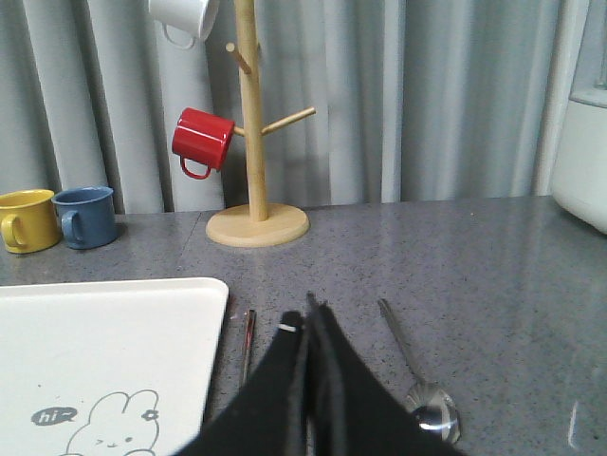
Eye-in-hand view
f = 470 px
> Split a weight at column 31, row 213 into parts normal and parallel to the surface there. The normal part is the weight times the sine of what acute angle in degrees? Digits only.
2
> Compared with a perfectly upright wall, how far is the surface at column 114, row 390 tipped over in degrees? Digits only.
90
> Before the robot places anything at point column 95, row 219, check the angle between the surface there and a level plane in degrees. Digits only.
87
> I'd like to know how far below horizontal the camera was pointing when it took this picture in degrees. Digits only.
22
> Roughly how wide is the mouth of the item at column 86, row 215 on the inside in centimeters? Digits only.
6
